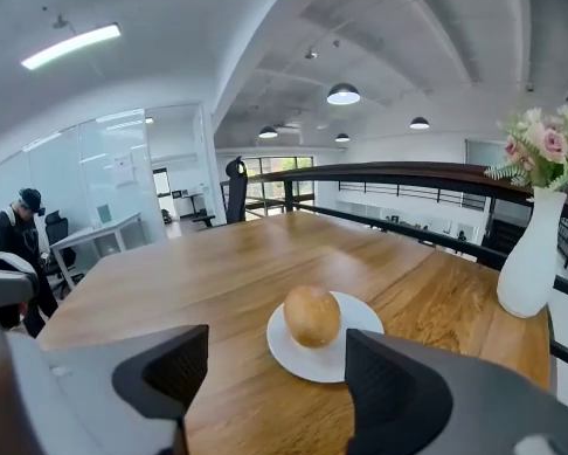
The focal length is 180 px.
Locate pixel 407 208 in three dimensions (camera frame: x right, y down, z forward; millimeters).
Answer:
(3625, -602, 4655)

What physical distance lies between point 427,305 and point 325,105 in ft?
21.293

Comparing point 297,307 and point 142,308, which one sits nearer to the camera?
point 297,307

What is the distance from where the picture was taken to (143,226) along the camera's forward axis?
7.757 ft

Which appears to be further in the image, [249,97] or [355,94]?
[249,97]

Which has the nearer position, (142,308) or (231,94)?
(142,308)

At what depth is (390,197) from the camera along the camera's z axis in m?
5.089

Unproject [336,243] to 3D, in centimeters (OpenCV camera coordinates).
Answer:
(15.3, 4.7, 50.5)

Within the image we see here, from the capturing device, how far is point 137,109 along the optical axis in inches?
80.66

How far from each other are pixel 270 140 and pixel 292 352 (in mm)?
6109

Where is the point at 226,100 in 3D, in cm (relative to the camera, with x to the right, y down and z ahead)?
(-78.8, -181.3, 215.1)

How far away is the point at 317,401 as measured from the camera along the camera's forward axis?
12.8 cm

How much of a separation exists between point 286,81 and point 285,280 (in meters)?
4.948

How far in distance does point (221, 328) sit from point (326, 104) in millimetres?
6457

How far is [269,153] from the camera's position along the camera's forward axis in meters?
5.595

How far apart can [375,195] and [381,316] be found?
6.178 metres

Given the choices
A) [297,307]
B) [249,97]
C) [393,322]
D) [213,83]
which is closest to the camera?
[297,307]

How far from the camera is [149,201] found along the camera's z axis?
238.8 cm

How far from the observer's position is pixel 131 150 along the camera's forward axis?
2.136 meters

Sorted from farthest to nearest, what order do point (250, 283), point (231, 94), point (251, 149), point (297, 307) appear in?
point (251, 149)
point (231, 94)
point (250, 283)
point (297, 307)

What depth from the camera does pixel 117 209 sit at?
212.4cm

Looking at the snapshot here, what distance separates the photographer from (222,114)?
2.624 metres

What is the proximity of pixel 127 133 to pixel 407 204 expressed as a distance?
260.53 inches
